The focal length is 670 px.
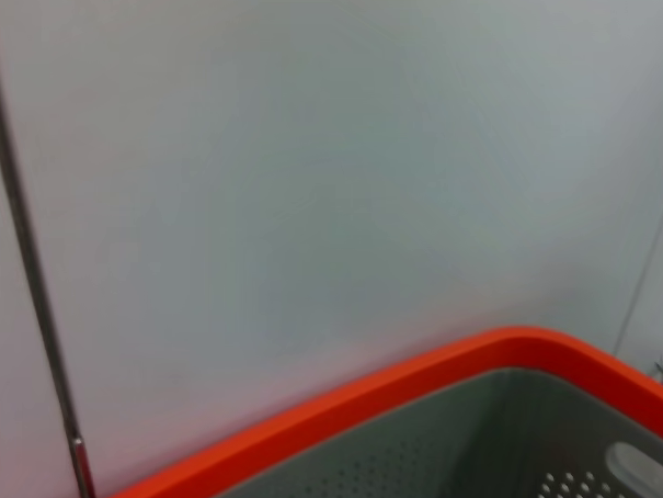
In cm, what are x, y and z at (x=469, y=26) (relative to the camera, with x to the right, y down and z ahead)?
(5.6, -9.1, 27.5)

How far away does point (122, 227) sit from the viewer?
23.0 centimetres

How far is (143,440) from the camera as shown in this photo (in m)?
0.284

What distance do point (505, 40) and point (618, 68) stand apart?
0.092 meters

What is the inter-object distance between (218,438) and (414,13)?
0.204 m

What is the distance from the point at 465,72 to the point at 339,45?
0.224ft

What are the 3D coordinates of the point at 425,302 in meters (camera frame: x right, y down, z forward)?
(0.049, 0.028, 0.350)

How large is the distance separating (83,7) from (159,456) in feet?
0.627

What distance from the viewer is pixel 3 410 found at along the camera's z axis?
0.791 ft

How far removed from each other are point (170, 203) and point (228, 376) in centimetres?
9.3

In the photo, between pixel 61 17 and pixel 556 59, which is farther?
pixel 556 59

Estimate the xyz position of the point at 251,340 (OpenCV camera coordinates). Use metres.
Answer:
(-0.035, 0.040, 0.291)

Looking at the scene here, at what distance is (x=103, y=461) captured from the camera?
278mm

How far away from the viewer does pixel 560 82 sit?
0.326 meters

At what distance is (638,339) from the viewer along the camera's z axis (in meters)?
0.536

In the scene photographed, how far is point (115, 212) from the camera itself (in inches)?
8.90

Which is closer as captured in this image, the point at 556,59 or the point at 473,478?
the point at 556,59

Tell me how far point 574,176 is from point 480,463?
183mm

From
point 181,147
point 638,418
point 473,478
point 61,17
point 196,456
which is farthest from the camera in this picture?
point 473,478

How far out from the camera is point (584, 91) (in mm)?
341

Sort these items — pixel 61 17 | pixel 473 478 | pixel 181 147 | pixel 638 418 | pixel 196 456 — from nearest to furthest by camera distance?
1. pixel 61 17
2. pixel 181 147
3. pixel 196 456
4. pixel 638 418
5. pixel 473 478

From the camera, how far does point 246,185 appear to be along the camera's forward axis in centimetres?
25.0
